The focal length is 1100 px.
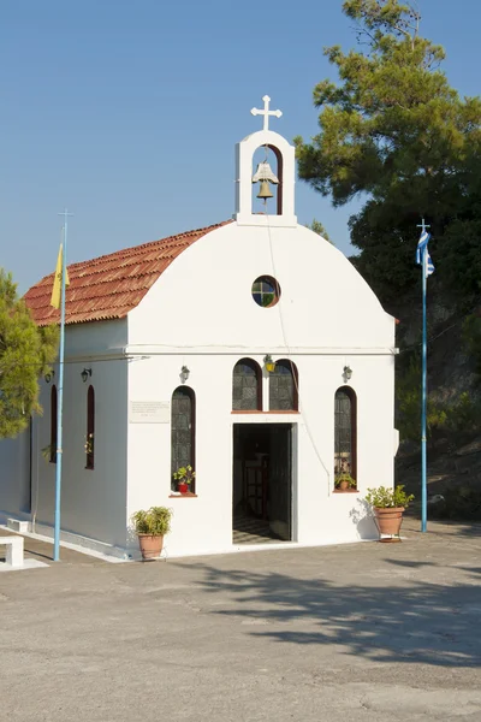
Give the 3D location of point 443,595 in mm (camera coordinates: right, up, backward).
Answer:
(2892, -3338, -15742)

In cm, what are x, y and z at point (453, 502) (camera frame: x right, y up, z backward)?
(505, -334, -2608)

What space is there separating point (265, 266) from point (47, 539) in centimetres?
731

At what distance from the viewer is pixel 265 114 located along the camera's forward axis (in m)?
20.9

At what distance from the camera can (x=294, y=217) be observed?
21094mm

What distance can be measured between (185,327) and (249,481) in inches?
243

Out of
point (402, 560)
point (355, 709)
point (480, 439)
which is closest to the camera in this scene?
point (355, 709)

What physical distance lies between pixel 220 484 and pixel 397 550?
134 inches

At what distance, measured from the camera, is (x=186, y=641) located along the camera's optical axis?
42.3 ft

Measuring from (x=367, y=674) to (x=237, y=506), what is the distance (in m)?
14.1

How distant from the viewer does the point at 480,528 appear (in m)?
23.2

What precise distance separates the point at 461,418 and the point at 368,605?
1816 cm

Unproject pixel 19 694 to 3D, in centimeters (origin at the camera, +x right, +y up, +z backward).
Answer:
(-212, -320, -1059)

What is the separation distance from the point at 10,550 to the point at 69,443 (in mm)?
4048

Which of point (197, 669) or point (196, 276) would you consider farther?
point (196, 276)

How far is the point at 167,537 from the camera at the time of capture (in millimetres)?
19531

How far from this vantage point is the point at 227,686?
10.8 meters

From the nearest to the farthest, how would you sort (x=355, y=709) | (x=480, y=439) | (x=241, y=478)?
1. (x=355, y=709)
2. (x=241, y=478)
3. (x=480, y=439)

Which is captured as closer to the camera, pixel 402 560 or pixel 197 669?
pixel 197 669

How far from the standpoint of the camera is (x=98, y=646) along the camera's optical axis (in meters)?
12.7

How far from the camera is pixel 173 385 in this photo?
65.3 feet

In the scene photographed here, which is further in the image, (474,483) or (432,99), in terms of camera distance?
(432,99)

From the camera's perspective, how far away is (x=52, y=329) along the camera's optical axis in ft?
68.0
